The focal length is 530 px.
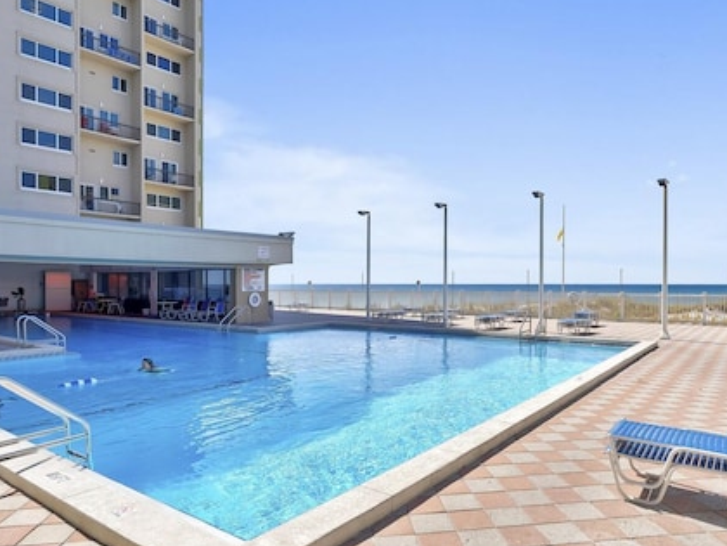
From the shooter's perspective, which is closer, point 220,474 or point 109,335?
point 220,474

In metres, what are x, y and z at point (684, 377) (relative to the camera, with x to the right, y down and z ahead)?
(5.49, 1.77, 8.66)

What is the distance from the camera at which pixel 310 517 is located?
3552 millimetres

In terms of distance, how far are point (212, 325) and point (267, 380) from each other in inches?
365

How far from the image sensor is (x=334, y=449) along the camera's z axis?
7.24 metres

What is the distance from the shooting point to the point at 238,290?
828 inches

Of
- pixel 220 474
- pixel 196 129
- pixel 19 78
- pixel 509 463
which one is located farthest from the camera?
pixel 196 129

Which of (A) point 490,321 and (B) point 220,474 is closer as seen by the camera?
(B) point 220,474

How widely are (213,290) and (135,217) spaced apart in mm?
8963

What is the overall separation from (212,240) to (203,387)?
9.19 metres

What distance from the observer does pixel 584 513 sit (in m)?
3.64

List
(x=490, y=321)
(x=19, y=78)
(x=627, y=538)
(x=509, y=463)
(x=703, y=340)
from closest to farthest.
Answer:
(x=627, y=538) < (x=509, y=463) < (x=703, y=340) < (x=490, y=321) < (x=19, y=78)

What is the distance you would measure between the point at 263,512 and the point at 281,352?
9727 millimetres

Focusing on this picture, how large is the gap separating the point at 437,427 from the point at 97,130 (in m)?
25.0

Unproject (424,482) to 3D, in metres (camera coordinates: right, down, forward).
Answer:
(0.48, 1.59, 4.11)

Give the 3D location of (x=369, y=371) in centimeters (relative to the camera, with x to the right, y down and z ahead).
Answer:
(18, 224, 1234)

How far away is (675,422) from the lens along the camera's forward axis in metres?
5.89

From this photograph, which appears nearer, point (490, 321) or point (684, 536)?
point (684, 536)

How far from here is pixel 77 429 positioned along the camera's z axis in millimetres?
8381

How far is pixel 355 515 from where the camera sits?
11.5 ft

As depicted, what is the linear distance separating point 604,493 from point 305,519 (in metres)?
2.25

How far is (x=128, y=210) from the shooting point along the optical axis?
28452 millimetres

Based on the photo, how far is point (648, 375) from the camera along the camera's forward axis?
29.0 feet
